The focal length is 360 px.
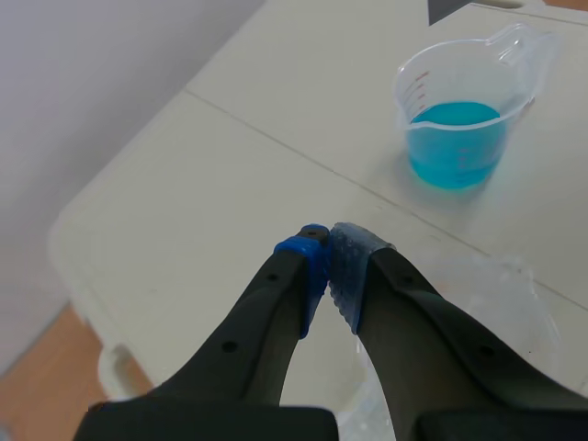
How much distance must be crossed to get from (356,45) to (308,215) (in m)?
0.229

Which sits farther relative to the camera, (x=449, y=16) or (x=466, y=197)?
(x=449, y=16)

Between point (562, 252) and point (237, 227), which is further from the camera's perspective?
point (237, 227)

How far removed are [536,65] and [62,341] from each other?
0.793 m

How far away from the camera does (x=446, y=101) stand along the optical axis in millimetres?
316

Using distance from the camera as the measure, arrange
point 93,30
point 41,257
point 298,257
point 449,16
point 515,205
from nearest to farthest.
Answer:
point 298,257 → point 515,205 → point 449,16 → point 93,30 → point 41,257

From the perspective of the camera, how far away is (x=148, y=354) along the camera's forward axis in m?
0.321

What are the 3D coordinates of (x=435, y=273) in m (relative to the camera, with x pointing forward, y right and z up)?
(0.279, 0.107, -0.036)

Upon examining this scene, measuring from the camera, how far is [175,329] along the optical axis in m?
0.327

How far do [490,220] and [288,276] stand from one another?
0.841 feet

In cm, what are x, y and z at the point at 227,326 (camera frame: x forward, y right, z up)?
(6.4, -1.2, -1.8)

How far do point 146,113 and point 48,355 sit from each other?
470 mm

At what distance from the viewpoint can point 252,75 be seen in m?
0.459

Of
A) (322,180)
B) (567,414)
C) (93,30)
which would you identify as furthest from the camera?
(93,30)

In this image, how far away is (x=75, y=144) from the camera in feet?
1.849

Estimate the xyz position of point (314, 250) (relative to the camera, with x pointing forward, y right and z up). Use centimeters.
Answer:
(9.7, 0.5, -0.6)

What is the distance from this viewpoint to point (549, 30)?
0.348 m

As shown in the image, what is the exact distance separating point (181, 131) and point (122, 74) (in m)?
0.212

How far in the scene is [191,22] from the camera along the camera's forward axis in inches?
23.91

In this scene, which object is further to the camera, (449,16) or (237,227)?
(449,16)

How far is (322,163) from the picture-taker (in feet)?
1.185

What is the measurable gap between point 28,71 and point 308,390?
0.538 m

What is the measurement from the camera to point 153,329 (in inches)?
13.10
